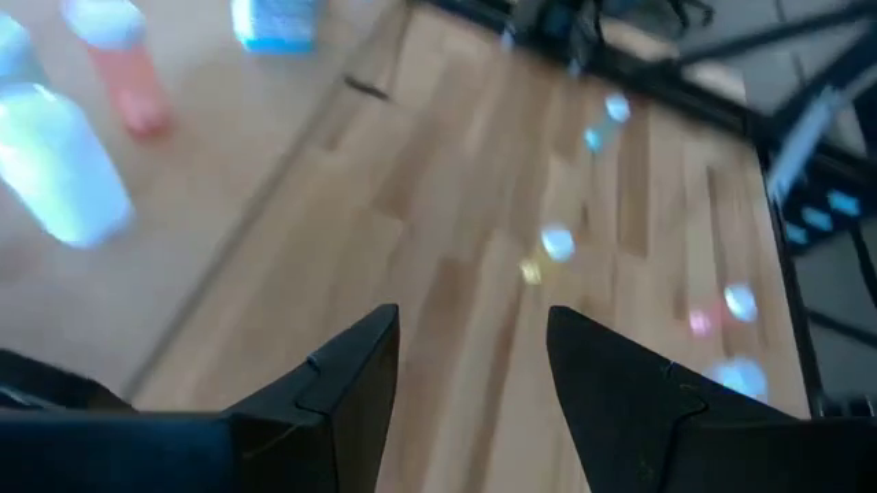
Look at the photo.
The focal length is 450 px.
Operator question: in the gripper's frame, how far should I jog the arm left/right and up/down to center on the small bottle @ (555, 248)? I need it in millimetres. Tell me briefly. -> It's 88 mm right and 74 mm down.
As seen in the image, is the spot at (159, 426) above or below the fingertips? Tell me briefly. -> The spot at (159, 426) appears below the fingertips in the image.
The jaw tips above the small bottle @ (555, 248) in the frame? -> No.
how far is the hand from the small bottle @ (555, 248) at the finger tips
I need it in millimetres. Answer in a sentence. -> Distance from the claw tips to the small bottle @ (555, 248) is estimated at 290 mm.
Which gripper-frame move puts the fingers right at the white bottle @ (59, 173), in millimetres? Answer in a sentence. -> Seen from the gripper's frame, the fingertips reach the white bottle @ (59, 173) by moving 152 mm left, 27 mm up and 65 mm forward.
